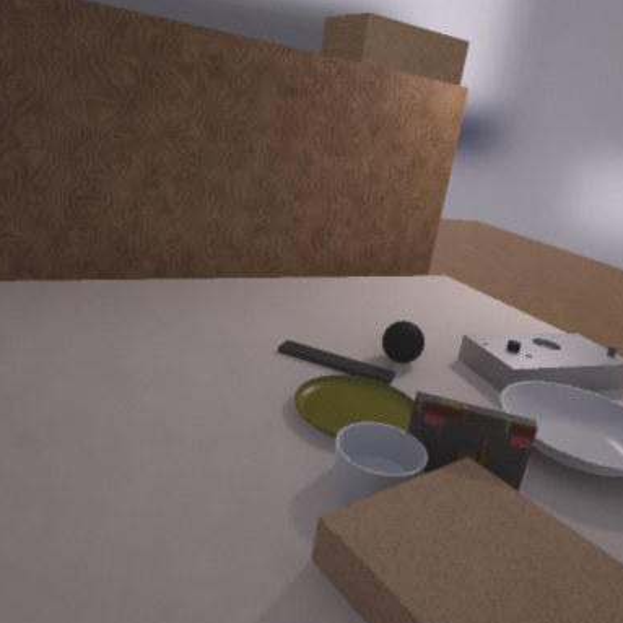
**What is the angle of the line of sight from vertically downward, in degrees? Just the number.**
70

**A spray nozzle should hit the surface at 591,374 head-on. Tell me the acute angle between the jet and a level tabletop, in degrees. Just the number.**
2

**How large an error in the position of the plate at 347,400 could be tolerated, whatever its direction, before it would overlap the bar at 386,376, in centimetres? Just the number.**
1.6

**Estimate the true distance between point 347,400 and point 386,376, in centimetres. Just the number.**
8.2

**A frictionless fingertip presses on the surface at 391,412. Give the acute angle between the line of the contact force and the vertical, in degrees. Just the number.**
0

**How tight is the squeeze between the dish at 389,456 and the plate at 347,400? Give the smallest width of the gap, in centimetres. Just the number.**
0.7

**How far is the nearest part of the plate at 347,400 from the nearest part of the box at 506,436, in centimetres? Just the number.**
1.1

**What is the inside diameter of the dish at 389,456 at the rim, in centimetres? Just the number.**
7.6

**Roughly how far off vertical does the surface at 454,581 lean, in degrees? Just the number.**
90

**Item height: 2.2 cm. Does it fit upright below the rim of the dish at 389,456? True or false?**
true

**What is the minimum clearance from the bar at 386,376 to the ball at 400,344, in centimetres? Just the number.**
3.1

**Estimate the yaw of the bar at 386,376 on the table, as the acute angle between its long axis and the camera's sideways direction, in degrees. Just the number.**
23

